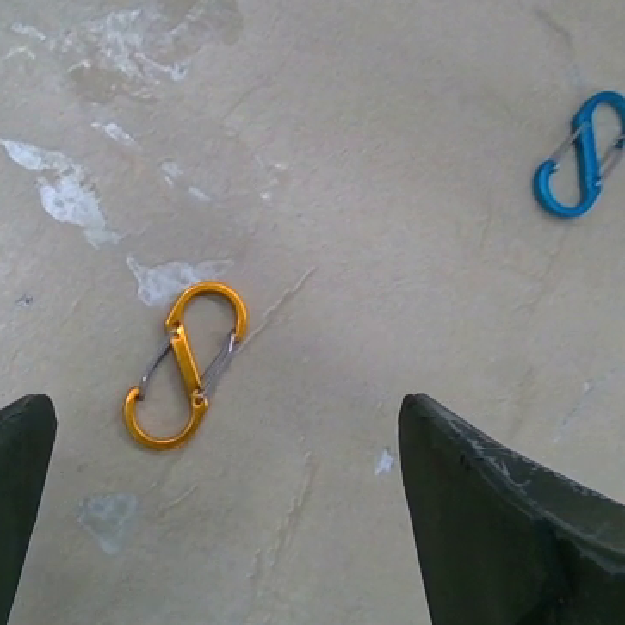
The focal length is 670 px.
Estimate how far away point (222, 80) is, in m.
0.21
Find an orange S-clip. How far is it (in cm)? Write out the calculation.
Pixel: (197, 386)
Endpoints: (145, 446), (226, 287)
Span in pixels = √((226 - 145)² + (446 - 287)²) = 178 px
True span ≈ 5.1 cm
Distance = focal length × true span / span in pixels = 670 × 5.1 / 178 = 19.2 cm
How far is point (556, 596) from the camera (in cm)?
7.1
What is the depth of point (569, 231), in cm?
23.1
